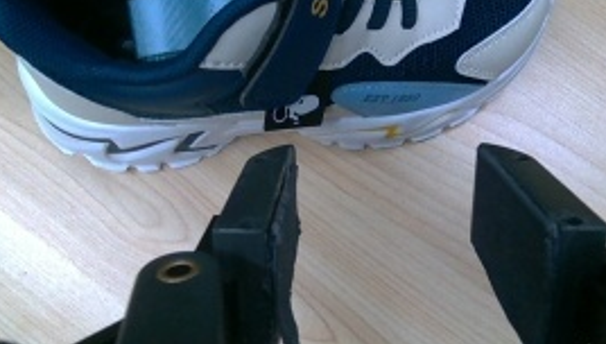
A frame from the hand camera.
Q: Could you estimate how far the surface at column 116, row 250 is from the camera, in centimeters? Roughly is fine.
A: 22 cm from the camera.
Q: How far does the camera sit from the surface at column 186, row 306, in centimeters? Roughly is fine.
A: Depth: 6 cm.
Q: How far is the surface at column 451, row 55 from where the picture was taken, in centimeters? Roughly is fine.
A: The depth is 18 cm.
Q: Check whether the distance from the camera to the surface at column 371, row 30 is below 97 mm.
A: nope
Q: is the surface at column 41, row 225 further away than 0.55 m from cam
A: nope
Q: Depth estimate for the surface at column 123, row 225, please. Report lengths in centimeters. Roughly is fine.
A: The camera is 22 cm from the surface at column 123, row 225.
